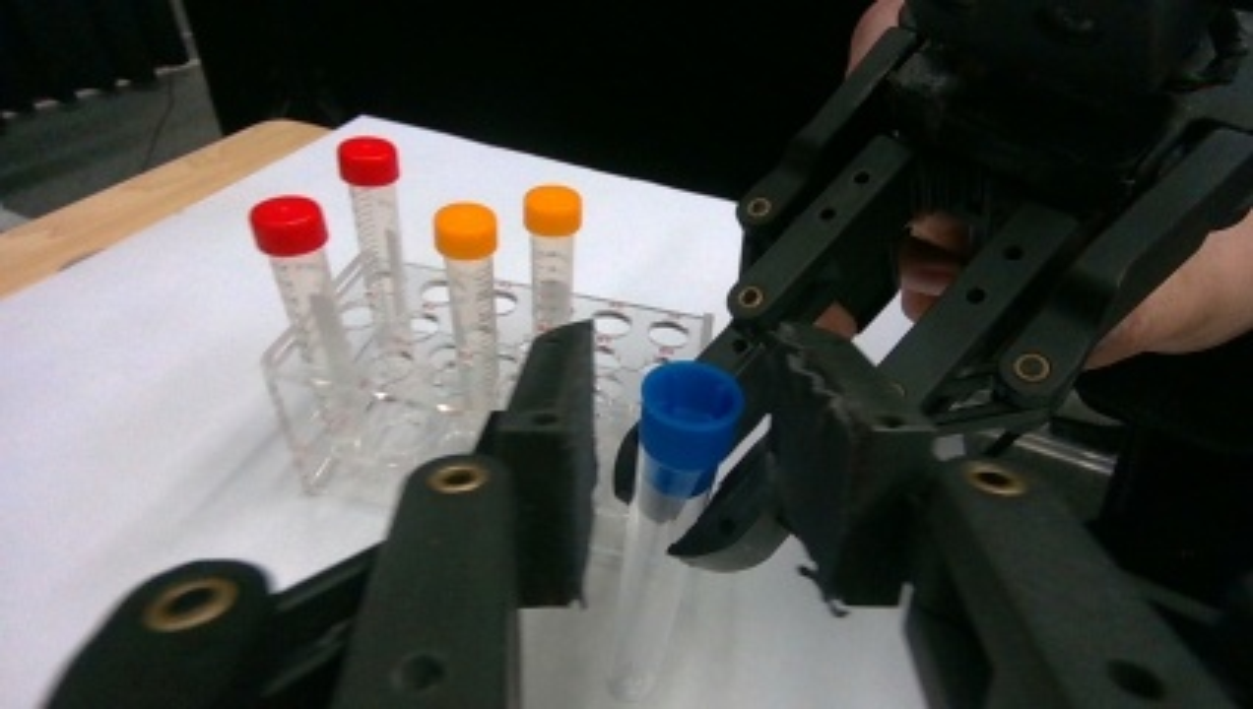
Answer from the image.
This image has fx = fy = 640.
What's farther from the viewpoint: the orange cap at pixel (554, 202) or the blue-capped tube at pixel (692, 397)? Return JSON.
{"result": "orange cap"}

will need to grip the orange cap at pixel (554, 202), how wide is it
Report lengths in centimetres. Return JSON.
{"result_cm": 2.0}

